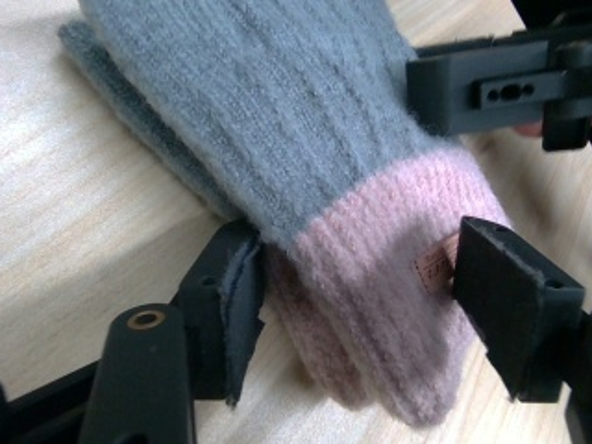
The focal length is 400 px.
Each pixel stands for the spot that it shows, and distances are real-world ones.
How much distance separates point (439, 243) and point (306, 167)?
0.04 m

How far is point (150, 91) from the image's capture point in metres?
0.10

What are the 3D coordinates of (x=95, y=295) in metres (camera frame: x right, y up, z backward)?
(-0.043, -0.016, -0.090)

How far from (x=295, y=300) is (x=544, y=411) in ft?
0.45

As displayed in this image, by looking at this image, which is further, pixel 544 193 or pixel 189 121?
pixel 544 193

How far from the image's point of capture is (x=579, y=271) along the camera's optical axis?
21.3 centimetres

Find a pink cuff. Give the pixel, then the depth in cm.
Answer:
(378, 278), 10.2 cm

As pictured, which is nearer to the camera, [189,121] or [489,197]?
[189,121]

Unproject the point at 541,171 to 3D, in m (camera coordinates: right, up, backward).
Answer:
(0.139, 0.029, -0.217)

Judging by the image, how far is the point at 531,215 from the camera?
199 millimetres

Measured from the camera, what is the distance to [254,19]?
0.359ft

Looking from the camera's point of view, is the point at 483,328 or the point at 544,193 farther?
the point at 544,193

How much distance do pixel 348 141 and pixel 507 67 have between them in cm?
5.3

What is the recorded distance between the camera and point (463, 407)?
0.457 feet

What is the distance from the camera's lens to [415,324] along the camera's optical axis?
103 mm

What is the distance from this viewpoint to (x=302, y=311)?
0.10 m

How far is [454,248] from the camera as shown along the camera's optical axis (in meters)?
0.11

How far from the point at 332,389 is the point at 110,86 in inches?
3.71
